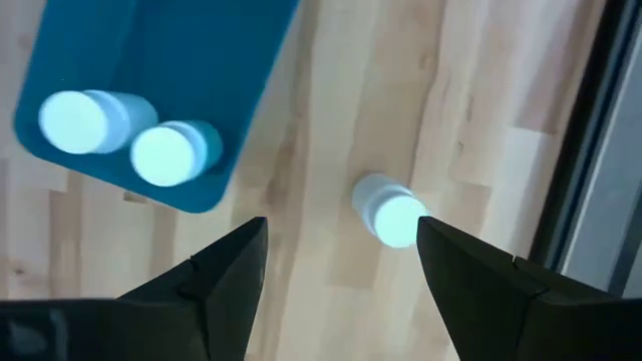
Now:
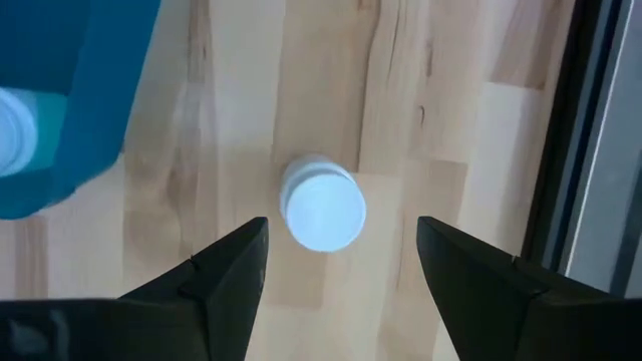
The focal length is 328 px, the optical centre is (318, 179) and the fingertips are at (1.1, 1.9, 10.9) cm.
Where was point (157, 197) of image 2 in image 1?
[259, 198]
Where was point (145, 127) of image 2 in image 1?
[256, 147]
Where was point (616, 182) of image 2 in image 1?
[616, 197]
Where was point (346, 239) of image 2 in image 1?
[405, 239]
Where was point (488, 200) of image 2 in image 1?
[506, 215]
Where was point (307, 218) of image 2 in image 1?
[376, 218]
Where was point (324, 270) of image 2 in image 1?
[378, 259]
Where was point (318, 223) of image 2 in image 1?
[384, 222]
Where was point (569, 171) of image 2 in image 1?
[572, 191]
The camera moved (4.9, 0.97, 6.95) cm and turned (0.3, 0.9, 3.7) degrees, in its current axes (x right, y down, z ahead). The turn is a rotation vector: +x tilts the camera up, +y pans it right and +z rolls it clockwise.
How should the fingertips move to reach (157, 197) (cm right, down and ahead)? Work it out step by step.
In image 1: (259, 198)
Lens distortion: small
Corrected for the turn = (259, 198) rotated by (-0.3, -0.9, -3.7) degrees = (255, 204)
Disparity in x = 255 - 157 = 98 px
Pixels from centre = 255 - 318 = -63 px
Depth = (focal length * move right - pixels from centre * move ahead) / disparity = (328 * 4.9 - (-63) * 6.95) / 98 = (1607.2 - (-437.85)) / 98 = 2045.05 / 98 = 20.9 cm
Right of the camera = (x - centre x) * depth / focal length = (157 - 318) * 20.9 / 328 = -10.3 cm
Down from the camera = (y - centre y) * depth / focal length = (197 - 179) * 20.9 / 328 = 1.1 cm
Offset = (right, down, depth) - fingertips = (-10.3, 1.1, 20.9) - (1.1, 1.9, 10.9) = (-11.4, -0.8, 10.0) cm
Is that point where the fingertips would close? no
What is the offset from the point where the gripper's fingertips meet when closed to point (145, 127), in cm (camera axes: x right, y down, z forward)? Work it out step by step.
In image 1: (256, 147)
Lens distortion: small
Corrected for the turn = (256, 147) rotated by (-0.3, -0.9, -3.7) degrees = (249, 153)
Disparity in x = 249 - 145 = 104 px
Pixels from centre = 249 - 318 = -69 px
Depth = (focal length * move right - pixels from centre * move ahead) / disparity = (328 * 4.9 - (-69) * 6.95) / 104 = (1607.2 - (-479.55)) / 104 = 2086.75 / 104 = 20.1 cm
Right of the camera = (x - centre x) * depth / focal length = (145 - 318) * 20.1 / 328 = -10.6 cm
Down from the camera = (y - centre y) * depth / focal length = (127 - 179) * 20.1 / 328 = -3.2 cm
Offset = (right, down, depth) - fingertips = (-10.6, -3.2, 20.1) - (1.1, 1.9, 10.9) = (-11.7, -5.1, 9.2) cm
Is that point where the fingertips would close? no
